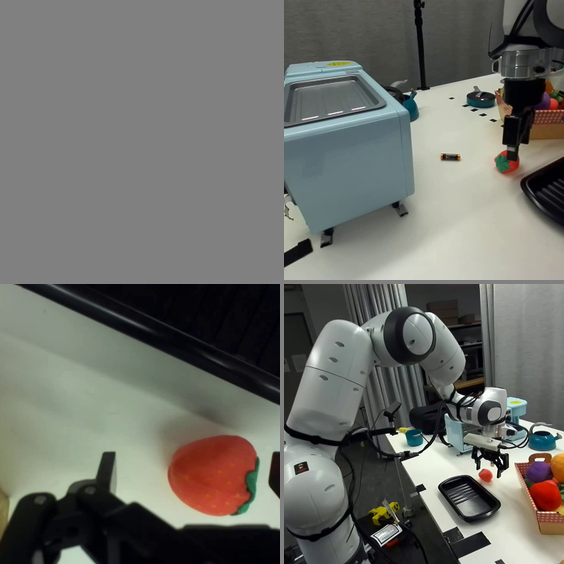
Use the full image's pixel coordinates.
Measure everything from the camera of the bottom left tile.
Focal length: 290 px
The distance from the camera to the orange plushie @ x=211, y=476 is 16.2 cm.
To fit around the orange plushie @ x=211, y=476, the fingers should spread 5.1 cm.
